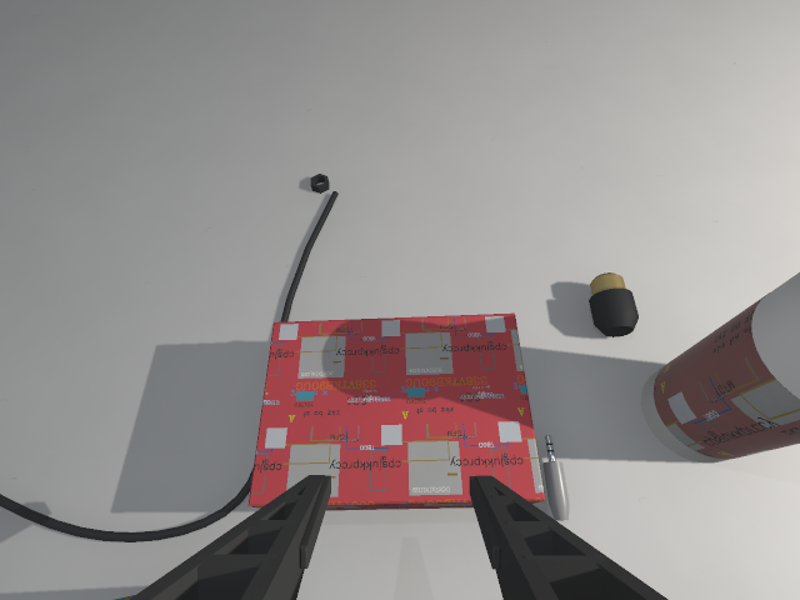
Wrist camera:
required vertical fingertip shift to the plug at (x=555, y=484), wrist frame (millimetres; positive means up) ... -49
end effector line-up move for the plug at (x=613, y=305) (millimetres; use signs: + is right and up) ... (+121, +37)
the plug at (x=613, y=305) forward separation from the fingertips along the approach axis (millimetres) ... 130
